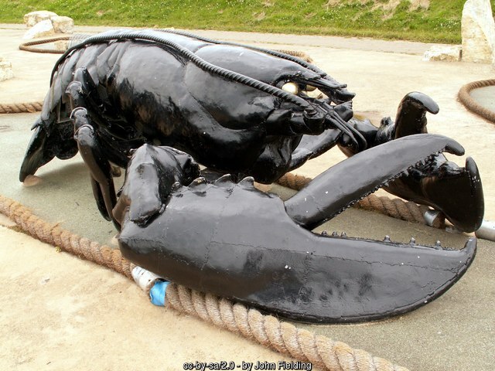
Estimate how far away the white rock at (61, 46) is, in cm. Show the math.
Opposite edges: (53, 45), (68, 45)
Physical size ≈ 36.4 cm
Size in the image = 68 − 53 = 15 px
Focal length ≈ 510 px
Depth = focal length × physical size / size in the image = 510 × 36.4 / 15 = 1237.6 cm
